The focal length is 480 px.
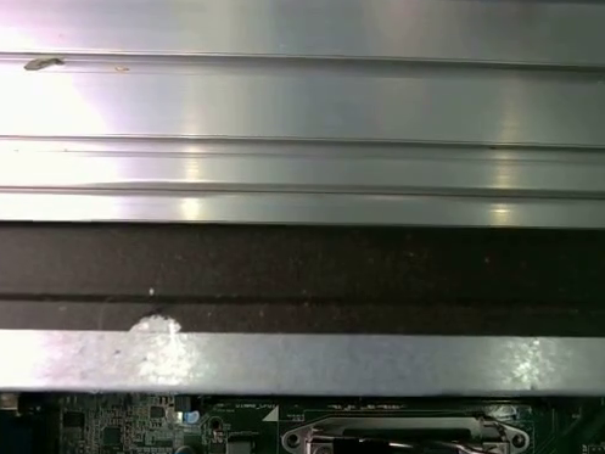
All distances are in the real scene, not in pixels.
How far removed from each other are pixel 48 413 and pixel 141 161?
0.393ft

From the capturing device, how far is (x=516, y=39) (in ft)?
0.77

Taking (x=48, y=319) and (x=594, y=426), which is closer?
(x=48, y=319)

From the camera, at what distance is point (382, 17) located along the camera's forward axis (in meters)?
0.24

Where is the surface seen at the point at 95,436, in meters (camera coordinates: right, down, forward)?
(-0.085, 0.087, 0.196)

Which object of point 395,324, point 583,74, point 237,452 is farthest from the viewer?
point 583,74

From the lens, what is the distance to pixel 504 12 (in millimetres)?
235

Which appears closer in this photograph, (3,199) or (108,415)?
(108,415)

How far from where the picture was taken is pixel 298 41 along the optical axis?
0.776ft

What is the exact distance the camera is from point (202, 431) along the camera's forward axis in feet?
0.64

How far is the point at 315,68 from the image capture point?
0.776 feet

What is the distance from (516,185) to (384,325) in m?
0.21

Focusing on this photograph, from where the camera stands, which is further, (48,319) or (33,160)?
(33,160)

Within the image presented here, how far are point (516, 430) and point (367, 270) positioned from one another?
7.12 inches

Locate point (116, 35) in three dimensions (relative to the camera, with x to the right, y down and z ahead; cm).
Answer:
(-8.9, -9.1, 23.9)

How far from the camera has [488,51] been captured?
0.767 ft

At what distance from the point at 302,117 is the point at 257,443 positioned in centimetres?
15.0

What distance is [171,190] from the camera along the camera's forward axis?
0.24 metres

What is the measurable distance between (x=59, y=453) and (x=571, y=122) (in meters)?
0.28

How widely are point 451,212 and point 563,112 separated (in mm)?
73

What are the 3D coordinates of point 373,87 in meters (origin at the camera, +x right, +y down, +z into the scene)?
(0.034, -0.067, 0.236)

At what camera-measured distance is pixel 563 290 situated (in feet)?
0.17

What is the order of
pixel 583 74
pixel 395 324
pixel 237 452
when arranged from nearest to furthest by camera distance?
pixel 395 324 → pixel 237 452 → pixel 583 74
